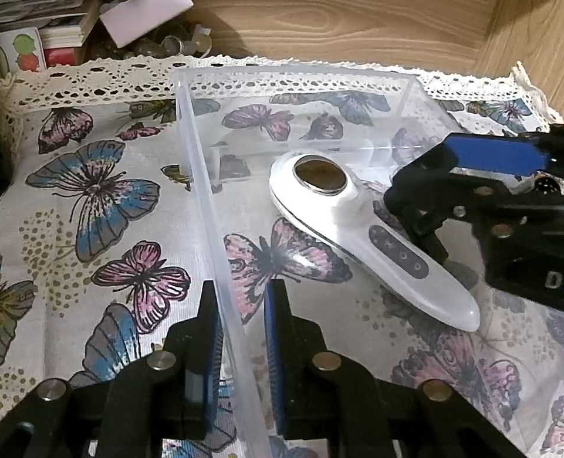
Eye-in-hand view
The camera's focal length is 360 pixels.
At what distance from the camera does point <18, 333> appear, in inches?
5.7 in.

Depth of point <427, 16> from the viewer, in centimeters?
38.3 cm.

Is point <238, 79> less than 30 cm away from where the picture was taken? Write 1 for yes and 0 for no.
1

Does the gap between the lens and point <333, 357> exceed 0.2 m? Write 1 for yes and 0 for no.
0

